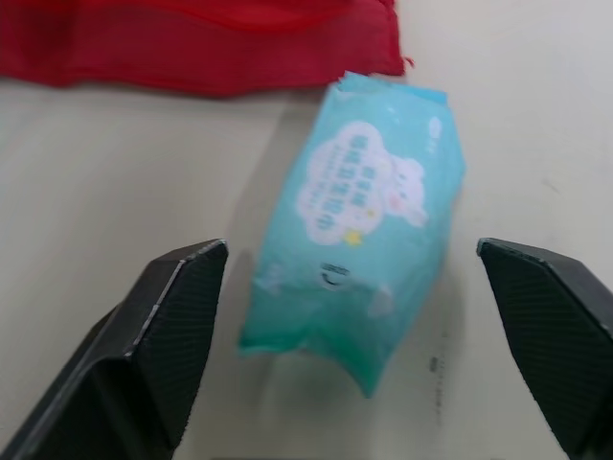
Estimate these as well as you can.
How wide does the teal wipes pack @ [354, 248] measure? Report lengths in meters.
0.048 m
